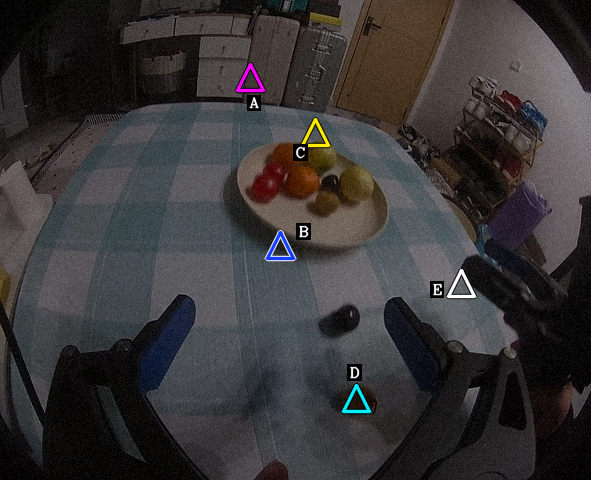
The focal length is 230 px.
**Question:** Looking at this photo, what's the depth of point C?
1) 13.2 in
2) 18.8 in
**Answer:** 2) 18.8 in

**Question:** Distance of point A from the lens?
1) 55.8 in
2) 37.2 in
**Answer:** 1) 55.8 in

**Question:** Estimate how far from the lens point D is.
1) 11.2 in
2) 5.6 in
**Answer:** 2) 5.6 in

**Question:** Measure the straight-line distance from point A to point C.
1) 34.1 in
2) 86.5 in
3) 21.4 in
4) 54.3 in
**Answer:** 4) 54.3 in

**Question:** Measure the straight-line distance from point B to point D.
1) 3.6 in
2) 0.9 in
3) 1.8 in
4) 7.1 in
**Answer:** 4) 7.1 in

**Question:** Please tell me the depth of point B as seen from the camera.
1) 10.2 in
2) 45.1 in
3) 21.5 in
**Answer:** 1) 10.2 in

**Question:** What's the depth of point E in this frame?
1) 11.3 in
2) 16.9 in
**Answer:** 1) 11.3 in

